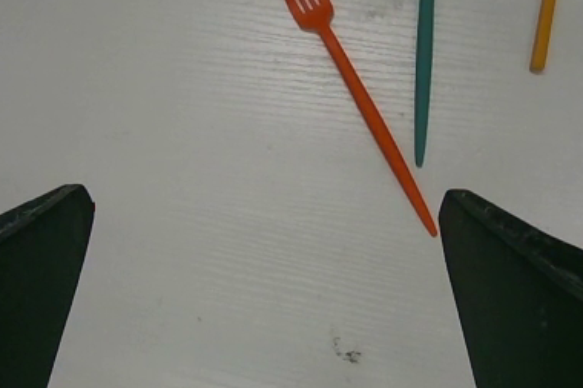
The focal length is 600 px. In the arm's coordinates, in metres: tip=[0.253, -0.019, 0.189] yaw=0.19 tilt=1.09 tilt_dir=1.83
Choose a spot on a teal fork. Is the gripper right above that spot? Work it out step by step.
Teal fork: pixel (424, 17)
Spot straight below the gripper: (321, 230)
Error right in the picture ≈ 0.059 m
Error up in the picture ≈ 0.115 m
Picture right, in the arm's axes = (cos(yaw), sin(yaw)) = (cos(0.19), sin(0.19)) = (0.982, 0.189)
Picture up, in the arm's axes = (-sin(yaw), cos(yaw)) = (-0.189, 0.982)
Move = error right · picture right + error up · picture up = 0.059 · (0.982, 0.189) + 0.115 · (-0.189, 0.982) = (0.036, 0.124) m
Goal = tip + move = (0.253, -0.019) + (0.036, 0.124) = (0.289, 0.105) m
Distance to move = √(0.036² + 0.124²) = 0.129 m
Lined up (within 0.02 m)? 0.129 ≥ 0.02, so no
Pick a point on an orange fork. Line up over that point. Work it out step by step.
Orange fork: pixel (362, 100)
Spot straight below the gripper: (321, 230)
Error right in the picture ≈ 0.023 m
Error up in the picture ≈ 0.069 m
Picture right, in the arm's axes = (cos(yaw), sin(yaw)) = (cos(0.19), sin(0.19)) = (0.982, 0.189)
Picture up, in the arm's axes = (-sin(yaw), cos(yaw)) = (-0.189, 0.982)
Move = error right · picture right + error up · picture up = 0.023 · (0.982, 0.189) + 0.069 · (-0.189, 0.982) = (0.010, 0.072) m
Goal = tip + move = (0.253, -0.019) + (0.010, 0.072) = (0.263, 0.053) m
Distance to move = √(0.010² + 0.072²) = 0.073 m
Lined up to begin with (within 0.02 m)? 0.073 ≥ 0.02, so no
